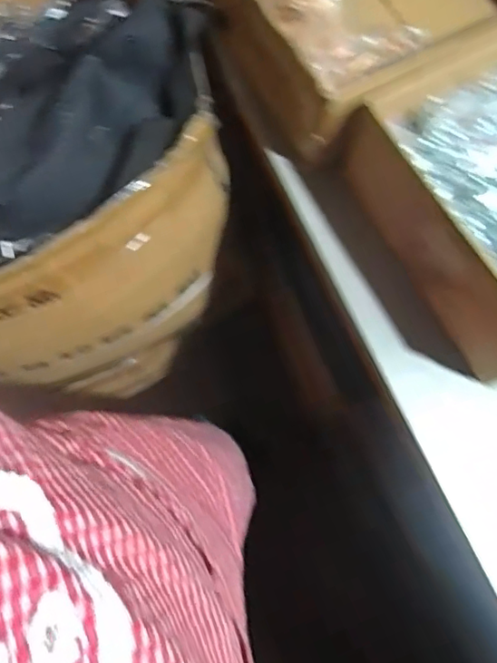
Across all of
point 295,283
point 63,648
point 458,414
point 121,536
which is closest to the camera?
point 63,648

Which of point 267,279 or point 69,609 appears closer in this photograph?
point 69,609

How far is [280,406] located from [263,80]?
0.621 m

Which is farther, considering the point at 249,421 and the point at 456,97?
the point at 249,421

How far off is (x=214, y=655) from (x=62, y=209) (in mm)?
348

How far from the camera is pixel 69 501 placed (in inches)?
11.28

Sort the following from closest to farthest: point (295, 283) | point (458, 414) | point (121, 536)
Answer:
point (121, 536)
point (458, 414)
point (295, 283)

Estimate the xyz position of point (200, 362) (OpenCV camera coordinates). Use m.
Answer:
(-0.093, 0.049, 1.027)

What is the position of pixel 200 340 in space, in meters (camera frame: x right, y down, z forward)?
(-0.093, 0.009, 1.023)

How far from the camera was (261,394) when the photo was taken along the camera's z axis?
1.024m

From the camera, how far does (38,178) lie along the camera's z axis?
445 mm

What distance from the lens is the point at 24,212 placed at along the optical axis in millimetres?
449

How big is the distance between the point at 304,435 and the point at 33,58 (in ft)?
2.485

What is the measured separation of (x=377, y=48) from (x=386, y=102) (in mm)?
138

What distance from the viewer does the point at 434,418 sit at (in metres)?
0.539

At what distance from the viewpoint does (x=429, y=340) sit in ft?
1.736

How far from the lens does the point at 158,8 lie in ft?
1.363

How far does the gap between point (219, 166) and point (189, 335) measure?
495 mm

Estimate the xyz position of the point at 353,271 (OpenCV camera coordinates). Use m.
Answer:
(0.102, -0.064, 0.540)

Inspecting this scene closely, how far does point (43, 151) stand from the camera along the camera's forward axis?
0.441 meters

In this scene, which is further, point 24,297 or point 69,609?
point 24,297

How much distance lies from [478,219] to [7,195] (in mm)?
402

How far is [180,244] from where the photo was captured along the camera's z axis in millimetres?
602
